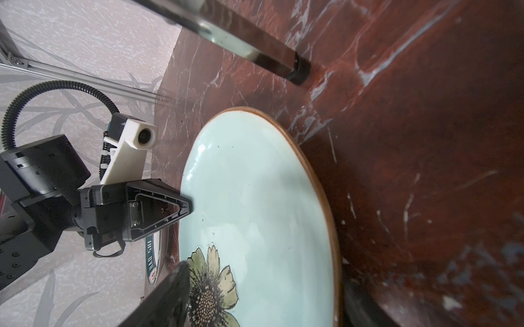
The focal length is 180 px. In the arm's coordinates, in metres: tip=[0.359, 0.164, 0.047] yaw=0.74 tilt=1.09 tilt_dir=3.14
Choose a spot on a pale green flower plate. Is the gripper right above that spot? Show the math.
Pale green flower plate: pixel (259, 244)
Spot straight below the gripper: (291, 259)
Offset right in the picture ~ -0.033 m
Offset up in the picture ~ 0.003 m
Picture right, in the arm's axes = (cos(yaw), sin(yaw)) = (cos(0.74), sin(0.74)) = (0.738, 0.674)
Picture up, in the arm's axes = (-sin(yaw), cos(yaw)) = (-0.674, 0.738)
Move = offset right * picture right + offset up * picture up = -0.033 * (0.738, 0.674) + 0.003 * (-0.674, 0.738) = (-0.026, -0.020) m
Target = tip + move = (0.359, 0.164) + (-0.026, -0.020) = (0.333, 0.144) m
Length of the move = sqrt((-0.026)**2 + (-0.020)**2) = 0.033 m
Lined up (within 0.02 m)? 0.033 >= 0.02, so no
